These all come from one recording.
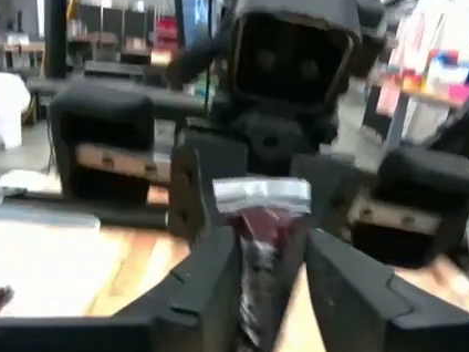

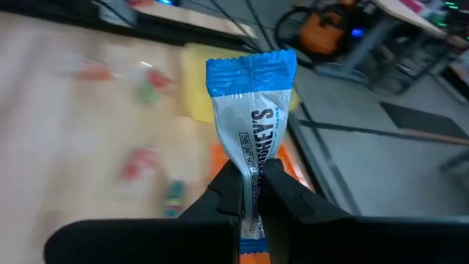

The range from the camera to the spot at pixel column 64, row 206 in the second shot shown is 24.1 cm.
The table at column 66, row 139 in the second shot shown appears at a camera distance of 28.7 cm.
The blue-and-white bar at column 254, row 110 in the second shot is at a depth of 8.7 cm.
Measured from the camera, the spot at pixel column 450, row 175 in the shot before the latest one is 14.4 cm away.
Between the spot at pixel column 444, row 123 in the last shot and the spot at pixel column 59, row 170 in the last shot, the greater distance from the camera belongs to the spot at pixel column 444, row 123 in the last shot.
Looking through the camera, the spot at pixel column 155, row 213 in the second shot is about 27.0 cm away.
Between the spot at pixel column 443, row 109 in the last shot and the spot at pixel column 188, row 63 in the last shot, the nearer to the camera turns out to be the spot at pixel column 188, row 63 in the last shot.
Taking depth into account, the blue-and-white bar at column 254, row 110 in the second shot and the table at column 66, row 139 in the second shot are 29.1 cm apart.
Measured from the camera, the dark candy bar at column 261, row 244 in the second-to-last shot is 11.0 cm away.
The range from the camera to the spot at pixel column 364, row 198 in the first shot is 16.2 cm.
